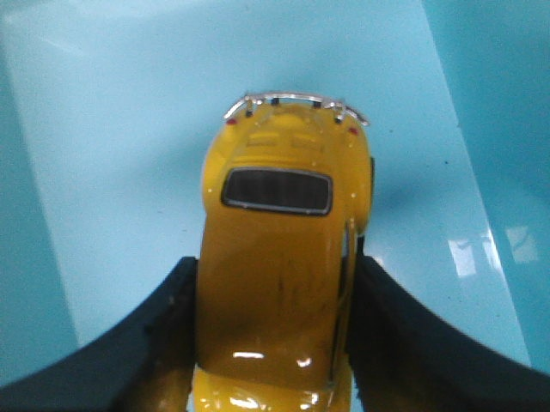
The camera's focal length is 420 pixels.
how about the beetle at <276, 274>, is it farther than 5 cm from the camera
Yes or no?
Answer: yes
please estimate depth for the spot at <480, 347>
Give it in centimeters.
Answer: 7.0 cm, roughly.
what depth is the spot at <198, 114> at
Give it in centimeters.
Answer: 21.9 cm or so.
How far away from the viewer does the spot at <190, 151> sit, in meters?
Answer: I'd estimate 0.220 m.
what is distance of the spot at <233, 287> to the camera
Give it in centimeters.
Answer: 9.2 cm from the camera.
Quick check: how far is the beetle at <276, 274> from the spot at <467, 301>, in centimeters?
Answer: They're about 15.8 cm apart.
